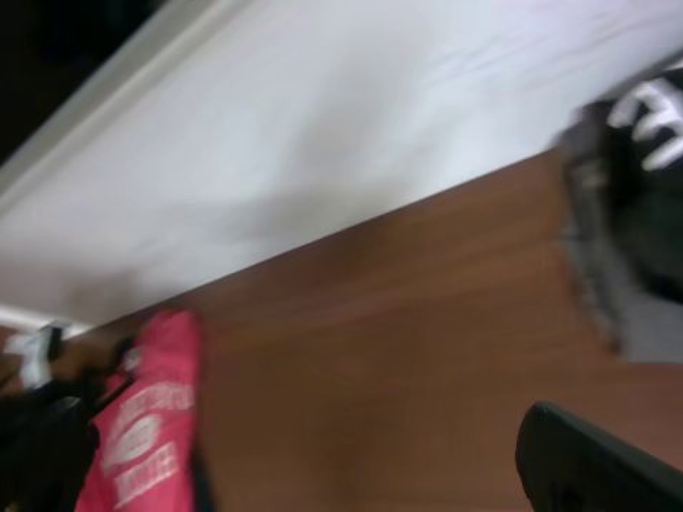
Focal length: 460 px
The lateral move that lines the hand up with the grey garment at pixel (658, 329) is 308mm to the right.
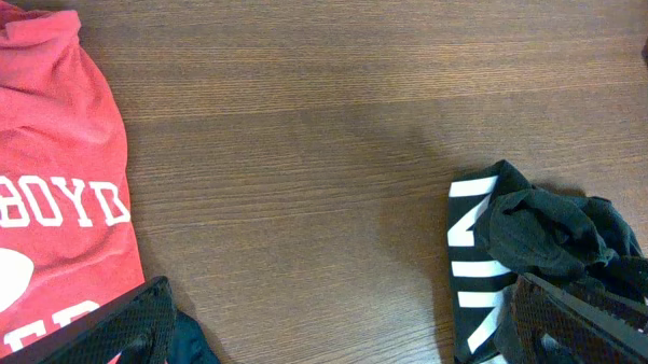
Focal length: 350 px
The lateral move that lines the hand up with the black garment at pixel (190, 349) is 136mm to the left.
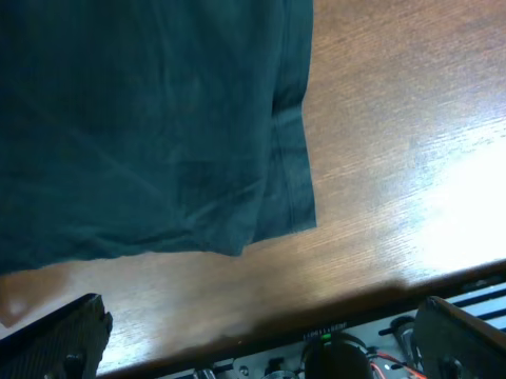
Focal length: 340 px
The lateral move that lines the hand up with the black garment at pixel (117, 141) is 135mm to the left.
